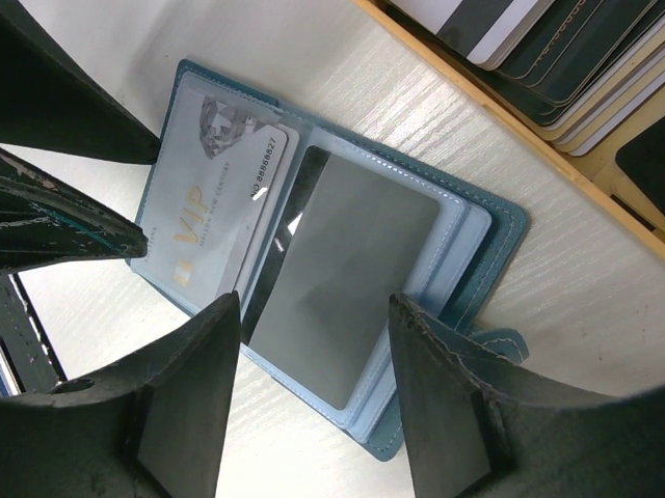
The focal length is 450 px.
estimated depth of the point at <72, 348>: 25.7 centimeters
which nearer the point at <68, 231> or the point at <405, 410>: the point at <405, 410>
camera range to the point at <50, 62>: 16.1 centimeters
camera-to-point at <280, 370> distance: 17.7 centimeters
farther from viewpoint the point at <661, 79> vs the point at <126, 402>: the point at <661, 79>
